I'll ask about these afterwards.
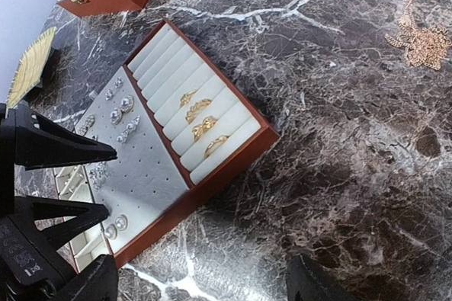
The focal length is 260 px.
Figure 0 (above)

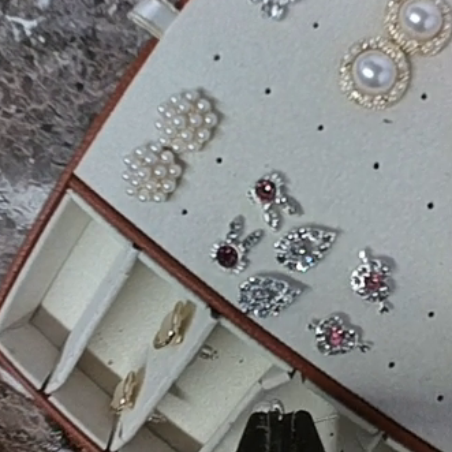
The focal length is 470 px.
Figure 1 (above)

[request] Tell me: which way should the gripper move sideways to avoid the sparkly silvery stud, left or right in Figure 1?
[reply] Left.
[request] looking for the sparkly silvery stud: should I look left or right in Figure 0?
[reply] Left.
